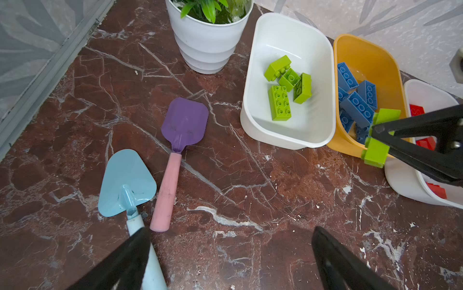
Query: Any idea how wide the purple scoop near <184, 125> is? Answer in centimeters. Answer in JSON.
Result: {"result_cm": 6.7}
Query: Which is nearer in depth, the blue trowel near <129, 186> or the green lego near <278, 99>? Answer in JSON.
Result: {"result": "blue trowel"}
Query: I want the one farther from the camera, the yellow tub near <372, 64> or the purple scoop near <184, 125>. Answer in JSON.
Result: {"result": "yellow tub"}
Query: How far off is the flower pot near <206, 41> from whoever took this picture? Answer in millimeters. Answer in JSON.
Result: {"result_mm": 236}
